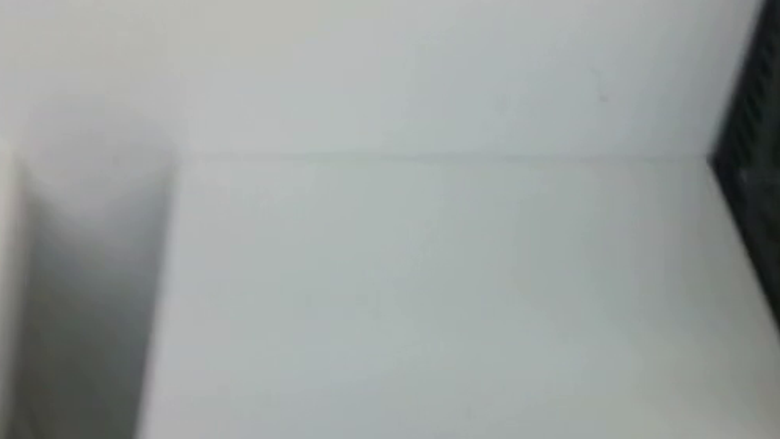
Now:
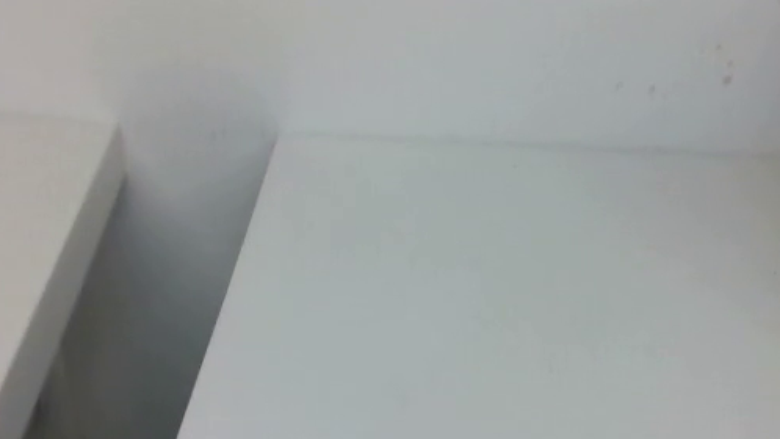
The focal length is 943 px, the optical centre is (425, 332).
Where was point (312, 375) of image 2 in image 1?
out of view
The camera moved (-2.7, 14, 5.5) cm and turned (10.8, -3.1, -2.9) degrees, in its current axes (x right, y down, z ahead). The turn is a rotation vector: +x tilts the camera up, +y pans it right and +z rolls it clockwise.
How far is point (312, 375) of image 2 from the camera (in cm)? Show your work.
Same point in image 1: out of view, so can't triangulate
Depth by eye: about 40.1 cm
